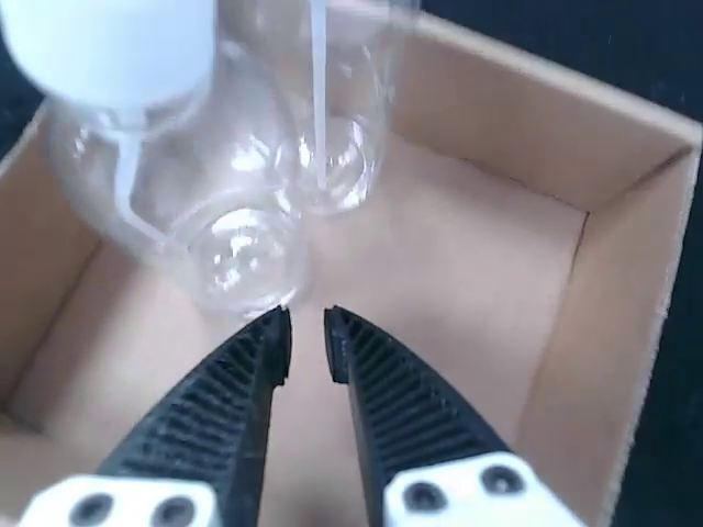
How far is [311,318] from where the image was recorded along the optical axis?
0.173 m

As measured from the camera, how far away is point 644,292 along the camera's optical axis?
137 mm

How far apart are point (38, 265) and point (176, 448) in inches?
3.83

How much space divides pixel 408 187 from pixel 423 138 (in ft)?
0.066

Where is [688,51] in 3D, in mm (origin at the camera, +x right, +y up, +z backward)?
(142, 86, -205)

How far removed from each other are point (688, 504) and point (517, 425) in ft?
0.194

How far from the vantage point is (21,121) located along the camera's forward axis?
0.616 ft

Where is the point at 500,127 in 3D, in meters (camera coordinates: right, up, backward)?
(0.052, 0.044, -0.167)

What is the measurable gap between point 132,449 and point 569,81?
0.459 feet

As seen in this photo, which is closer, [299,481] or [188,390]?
[188,390]

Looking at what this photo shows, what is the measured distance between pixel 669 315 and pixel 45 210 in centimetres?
20.5

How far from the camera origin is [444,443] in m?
0.089

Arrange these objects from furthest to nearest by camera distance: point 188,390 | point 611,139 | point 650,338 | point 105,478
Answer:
point 611,139, point 650,338, point 188,390, point 105,478

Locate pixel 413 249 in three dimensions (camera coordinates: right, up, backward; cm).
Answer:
(2.4, 0.3, -18.0)

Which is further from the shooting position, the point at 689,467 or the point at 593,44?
the point at 593,44

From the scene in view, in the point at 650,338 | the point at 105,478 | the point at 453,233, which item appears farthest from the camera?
the point at 453,233

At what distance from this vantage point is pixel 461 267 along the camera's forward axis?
0.587ft

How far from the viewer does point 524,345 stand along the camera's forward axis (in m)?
0.173

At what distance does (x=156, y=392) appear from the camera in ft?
0.543

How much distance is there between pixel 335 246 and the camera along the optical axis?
17.9 centimetres

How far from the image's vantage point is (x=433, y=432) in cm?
9.1

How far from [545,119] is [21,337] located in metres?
0.178
